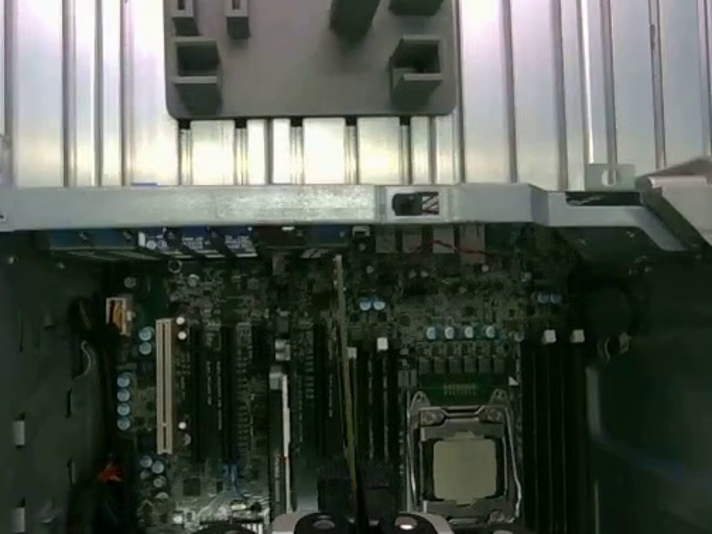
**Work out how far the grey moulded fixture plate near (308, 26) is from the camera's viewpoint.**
15.6 in

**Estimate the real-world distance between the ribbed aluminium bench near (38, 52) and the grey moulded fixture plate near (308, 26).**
7.5 in

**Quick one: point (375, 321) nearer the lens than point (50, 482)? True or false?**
false

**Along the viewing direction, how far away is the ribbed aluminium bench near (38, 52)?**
14.8 in

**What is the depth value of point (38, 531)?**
9.9 in

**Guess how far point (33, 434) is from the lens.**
9.8 in

